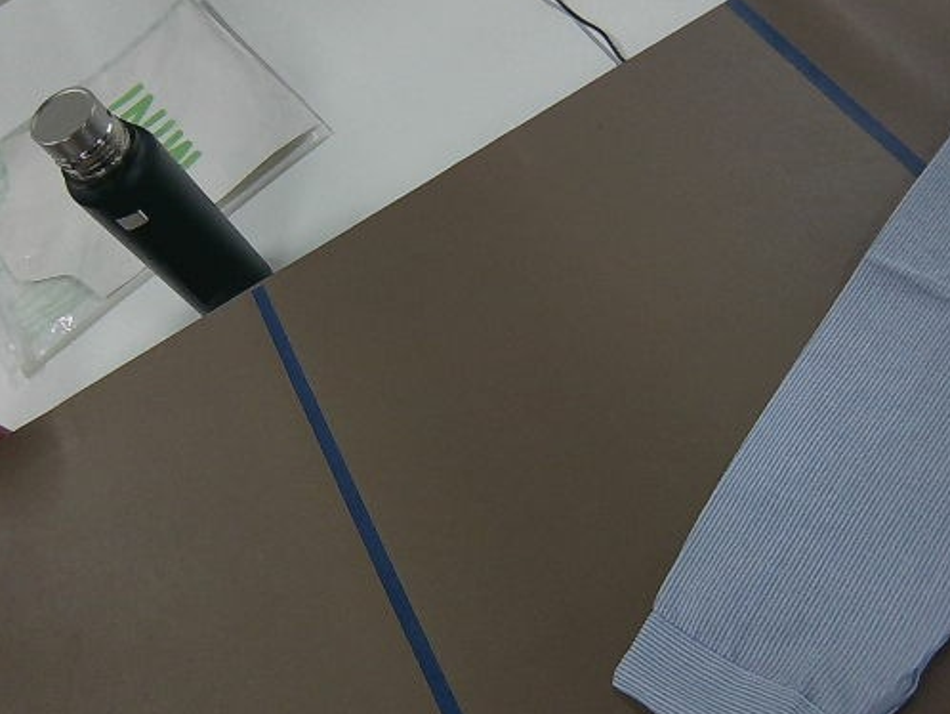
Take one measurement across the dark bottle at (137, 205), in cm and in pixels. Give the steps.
Real span: about 7.0 cm
Edges: (109, 231), (180, 167)
Span in the image = sqrt((180 - 109)^2 + (231 - 167)^2) = 96 px
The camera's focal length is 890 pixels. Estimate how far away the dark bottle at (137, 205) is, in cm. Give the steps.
Depth = focal length * real span / span in the image = 890 * 7.0 / 96 = 64.9 cm
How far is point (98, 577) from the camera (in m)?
0.56
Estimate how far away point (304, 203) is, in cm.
80.9
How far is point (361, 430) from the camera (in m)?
0.56
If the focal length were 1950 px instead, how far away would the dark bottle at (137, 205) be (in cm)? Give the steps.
Depth = focal length * real span / span in the image = 1950 * 7.0 / 96 = 142.2 cm
